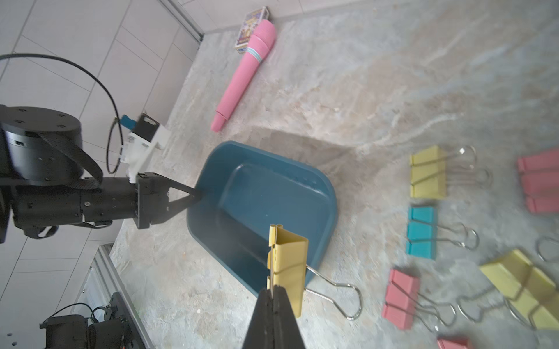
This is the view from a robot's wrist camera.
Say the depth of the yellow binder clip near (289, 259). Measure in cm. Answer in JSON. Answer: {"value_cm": 11.0}
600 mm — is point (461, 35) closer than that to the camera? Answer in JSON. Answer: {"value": true}
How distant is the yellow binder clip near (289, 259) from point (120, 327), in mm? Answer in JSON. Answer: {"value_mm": 555}
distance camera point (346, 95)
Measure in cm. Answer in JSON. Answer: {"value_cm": 31.3}
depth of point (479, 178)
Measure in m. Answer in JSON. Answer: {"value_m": 0.209}
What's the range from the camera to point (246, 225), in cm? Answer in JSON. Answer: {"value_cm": 35.4}
